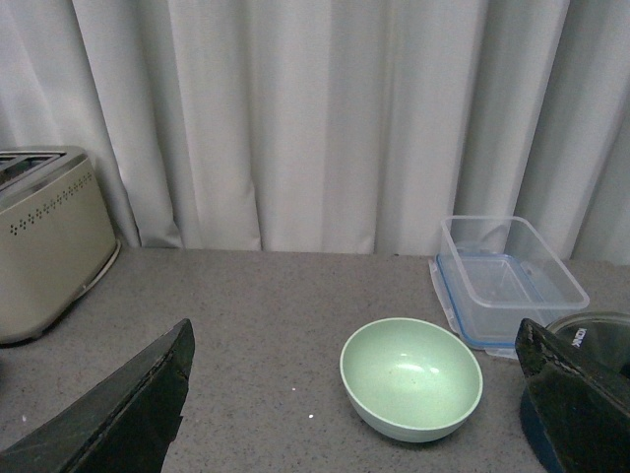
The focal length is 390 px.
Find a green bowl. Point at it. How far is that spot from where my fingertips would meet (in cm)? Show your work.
Where the fingertips would meet: pixel (346, 329), depth ≈ 10.0 cm
Green bowl: pixel (411, 379), depth ≈ 42.6 cm
Forward = object depth - fingertip depth = 42.6 - 10.0 = 32.6 cm
Right of the fingertips ≈ 9.7 cm
Down from the fingertips ≈ 12.9 cm
Straight-line distance = sqrt(forward^2 + right^2 + down^2) = sqrt(32.6^2 + 9.7^2 + 12.9^2) = 36.4 cm
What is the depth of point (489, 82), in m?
0.542
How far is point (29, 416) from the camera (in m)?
0.401
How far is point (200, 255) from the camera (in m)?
0.663
